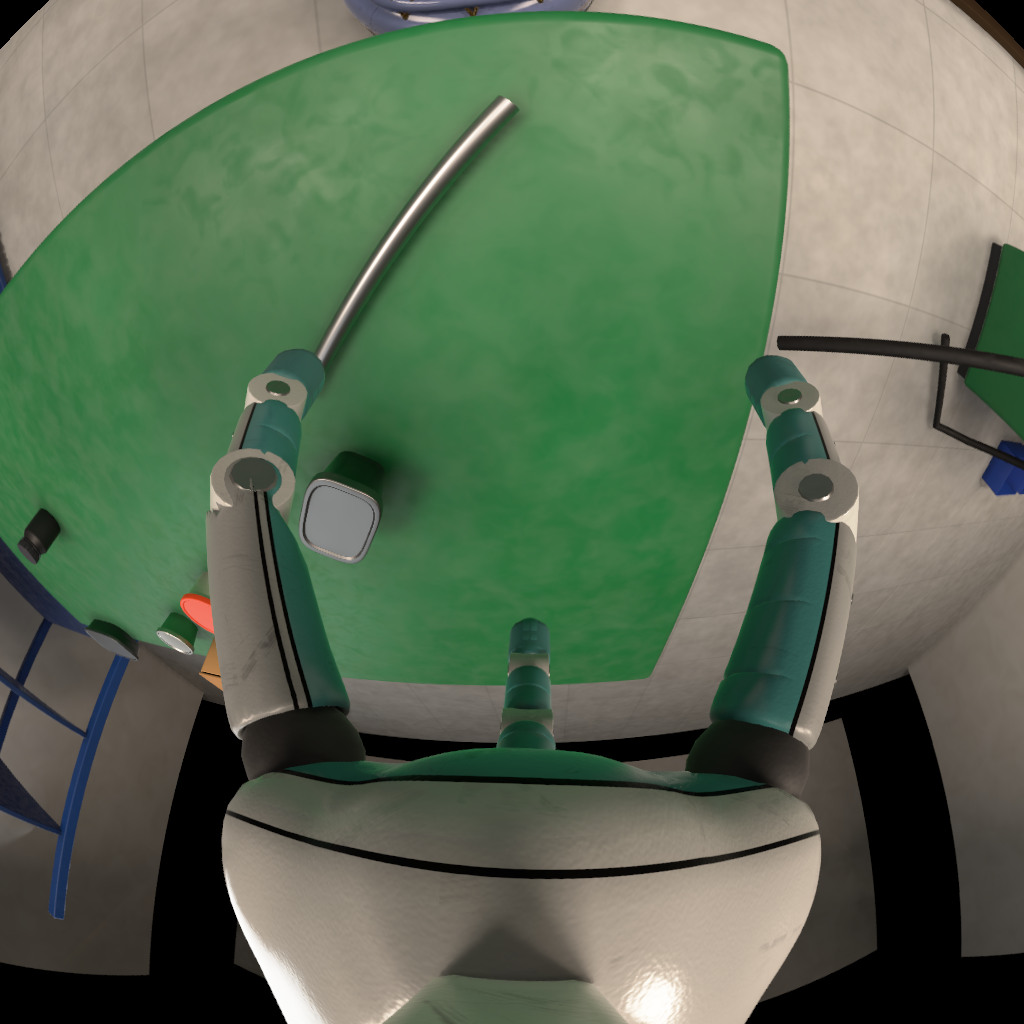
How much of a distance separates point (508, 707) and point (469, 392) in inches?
9.23

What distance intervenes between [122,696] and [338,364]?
5.180 meters

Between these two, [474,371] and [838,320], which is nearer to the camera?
[474,371]

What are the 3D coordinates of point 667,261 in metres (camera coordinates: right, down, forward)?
(0.103, -0.166, 0.228)

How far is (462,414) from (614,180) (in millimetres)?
206

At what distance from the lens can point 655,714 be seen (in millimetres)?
3358

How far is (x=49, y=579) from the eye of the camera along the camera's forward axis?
625 millimetres

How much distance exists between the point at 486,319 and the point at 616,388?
110 millimetres

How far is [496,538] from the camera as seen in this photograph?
16.56 inches

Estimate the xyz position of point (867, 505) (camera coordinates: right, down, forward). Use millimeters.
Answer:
(1713, -31, 1491)

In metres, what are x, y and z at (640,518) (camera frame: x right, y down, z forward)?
(0.126, 0.006, 0.395)

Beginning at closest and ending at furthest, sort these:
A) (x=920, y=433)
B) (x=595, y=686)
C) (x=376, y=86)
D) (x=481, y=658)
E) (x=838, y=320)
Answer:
1. (x=376, y=86)
2. (x=481, y=658)
3. (x=838, y=320)
4. (x=920, y=433)
5. (x=595, y=686)

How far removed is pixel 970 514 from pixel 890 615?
3.751ft

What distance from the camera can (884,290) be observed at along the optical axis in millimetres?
829

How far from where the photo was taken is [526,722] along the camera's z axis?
0.124 metres

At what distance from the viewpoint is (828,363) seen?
105.5cm

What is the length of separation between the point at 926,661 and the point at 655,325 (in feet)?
19.718

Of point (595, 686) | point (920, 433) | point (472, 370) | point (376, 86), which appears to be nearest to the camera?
point (376, 86)

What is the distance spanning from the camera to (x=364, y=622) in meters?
0.557

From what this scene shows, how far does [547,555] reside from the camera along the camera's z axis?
43.7 centimetres

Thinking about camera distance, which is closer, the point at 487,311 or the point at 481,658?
the point at 487,311

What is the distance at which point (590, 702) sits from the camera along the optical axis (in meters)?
3.055

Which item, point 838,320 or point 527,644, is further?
point 838,320
